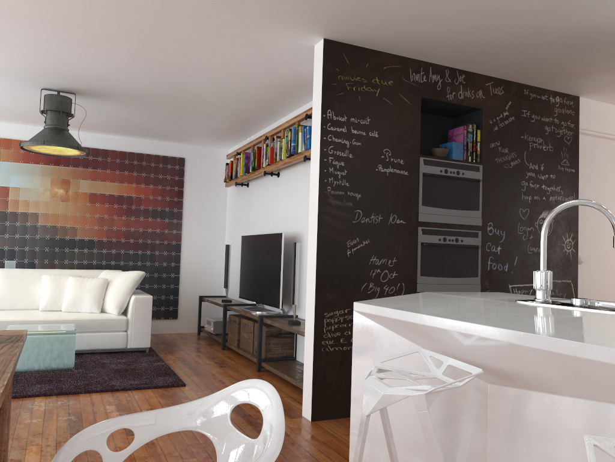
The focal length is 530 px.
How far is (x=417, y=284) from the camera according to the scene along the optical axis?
379cm

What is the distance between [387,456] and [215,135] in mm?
5148

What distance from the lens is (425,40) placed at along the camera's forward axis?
352 cm

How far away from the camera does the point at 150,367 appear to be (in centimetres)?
476

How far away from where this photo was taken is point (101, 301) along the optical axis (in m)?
5.46

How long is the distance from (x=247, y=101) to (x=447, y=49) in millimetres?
2082

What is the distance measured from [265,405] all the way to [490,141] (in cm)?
336

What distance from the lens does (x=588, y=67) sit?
12.8 ft

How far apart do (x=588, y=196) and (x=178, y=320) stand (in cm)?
501

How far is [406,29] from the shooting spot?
133 inches

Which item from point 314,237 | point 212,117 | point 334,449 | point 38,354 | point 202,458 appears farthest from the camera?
point 212,117

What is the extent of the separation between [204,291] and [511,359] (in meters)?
6.05

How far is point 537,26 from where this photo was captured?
3256 millimetres

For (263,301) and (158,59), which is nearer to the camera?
(158,59)

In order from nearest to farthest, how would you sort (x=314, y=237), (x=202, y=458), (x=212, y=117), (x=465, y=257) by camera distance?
(x=202, y=458) < (x=314, y=237) < (x=465, y=257) < (x=212, y=117)

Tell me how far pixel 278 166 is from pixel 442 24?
235 cm

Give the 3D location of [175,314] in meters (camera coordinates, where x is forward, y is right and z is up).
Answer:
(7.00, -1.73, -1.10)

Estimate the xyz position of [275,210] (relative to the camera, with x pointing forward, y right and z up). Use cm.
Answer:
(565, -33, 22)

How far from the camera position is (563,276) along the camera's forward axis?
442 centimetres

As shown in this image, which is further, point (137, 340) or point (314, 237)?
point (137, 340)

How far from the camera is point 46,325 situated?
15.8 ft

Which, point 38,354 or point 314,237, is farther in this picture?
point 38,354

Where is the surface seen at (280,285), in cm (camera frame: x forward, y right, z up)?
(493, -25, -50)
